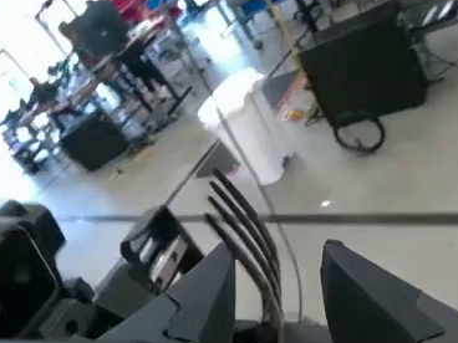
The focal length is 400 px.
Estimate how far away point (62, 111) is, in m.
4.916
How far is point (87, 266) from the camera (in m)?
3.127
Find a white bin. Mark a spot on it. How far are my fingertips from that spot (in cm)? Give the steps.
Where the fingertips would meet: pixel (283, 255), depth ~ 10.9 cm
White bin: pixel (238, 97), depth ~ 224.5 cm
Ahead = object depth - fingertip depth = 224.5 - 10.9 = 213.6 cm
Right of the fingertips ~ -4.5 cm
Down from the fingertips ~ -51.6 cm
Total distance = sqrt(ahead**2 + right**2 + down**2) = sqrt(213.6**2 + (-4.5)**2 + (-51.6)**2) = 219.8 cm
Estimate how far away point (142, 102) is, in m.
4.980
